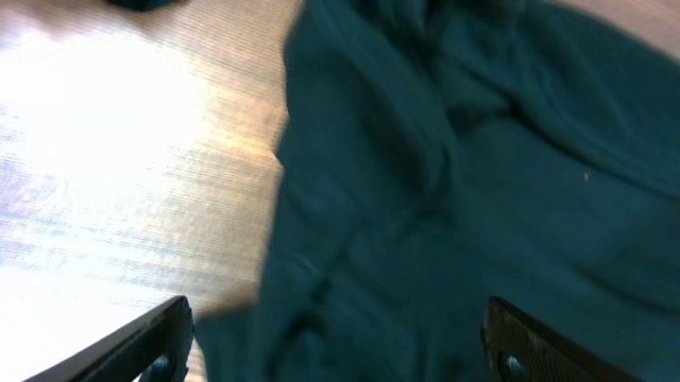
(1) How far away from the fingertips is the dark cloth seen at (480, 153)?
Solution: The gap is 192 millimeters.
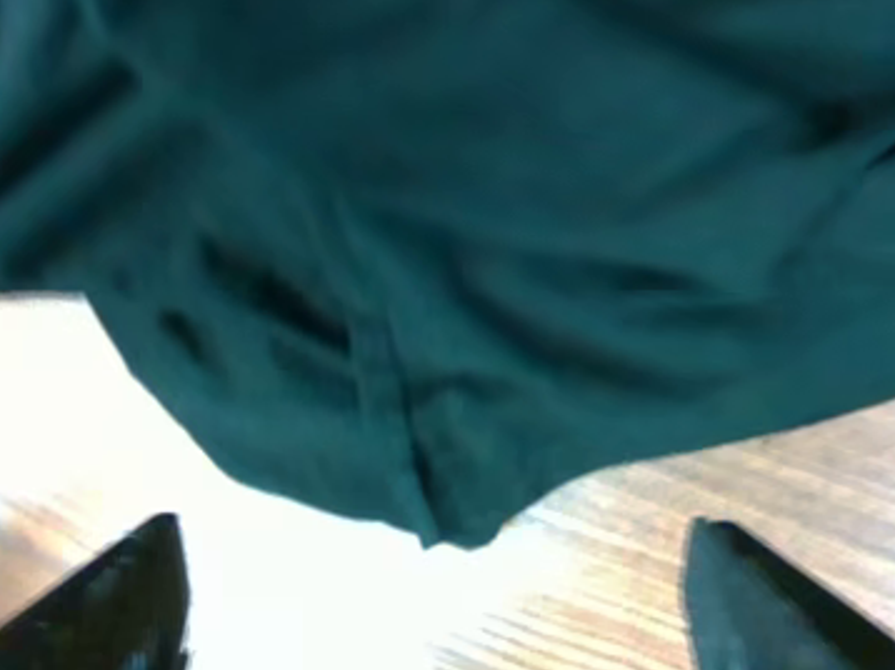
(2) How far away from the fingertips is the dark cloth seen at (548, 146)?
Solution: The gap is 198 millimeters.
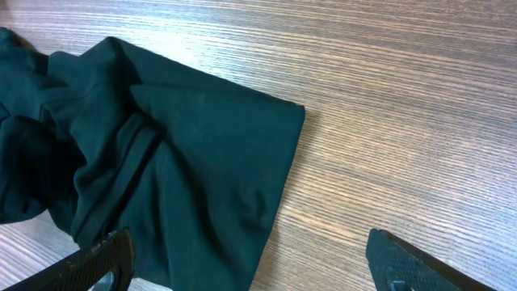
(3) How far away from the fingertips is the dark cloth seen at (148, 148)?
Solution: The gap is 173 millimeters.
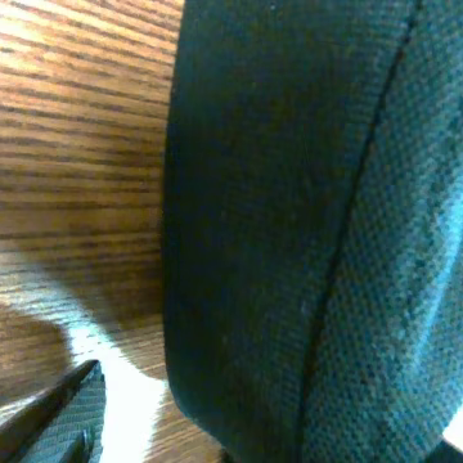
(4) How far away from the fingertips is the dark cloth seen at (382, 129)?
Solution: The gap is 66 millimeters.
